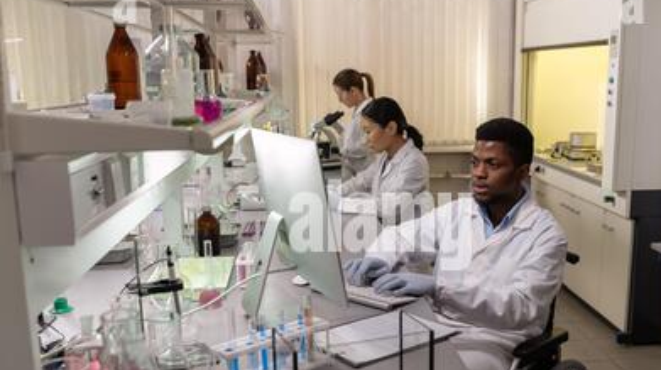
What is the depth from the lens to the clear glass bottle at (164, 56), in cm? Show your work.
Opposite edges: (160, 25), (159, 97)
Real size across the line of sight ~ 17.3 cm
Size in the image = sqrt((160 - 159)**2 + (97 - 25)**2) = 72 px
Focal length ~ 710 px
Depth = focal length * real size / size in the image = 710 * 17.3 / 72 = 170.6 cm
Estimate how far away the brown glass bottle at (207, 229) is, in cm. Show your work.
Opposite edges: (209, 208), (211, 255)
Real size across the line of sight ~ 16.6 cm
Size in the image = sqrt((211 - 209)**2 + (255 - 208)**2) = 47 px
Depth = focal length * real size / size in the image = 710 * 16.6 / 47 = 250.8 cm
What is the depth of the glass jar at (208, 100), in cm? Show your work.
Opposite edges: (200, 70), (212, 122)
Real size across the line of sight ~ 11.6 cm
Size in the image = sqrt((212 - 200)**2 + (122 - 70)**2) = 53 px
Depth = focal length * real size / size in the image = 710 * 11.6 / 53 = 155.4 cm
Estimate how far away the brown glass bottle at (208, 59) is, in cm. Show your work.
Opposite edges: (200, 32), (215, 94)
Real size across the line of sight ~ 24.7 cm
Size in the image = sqrt((215 - 200)**2 + (94 - 32)**2) = 64 px
Depth = focal length * real size / size in the image = 710 * 24.7 / 64 = 274.0 cm
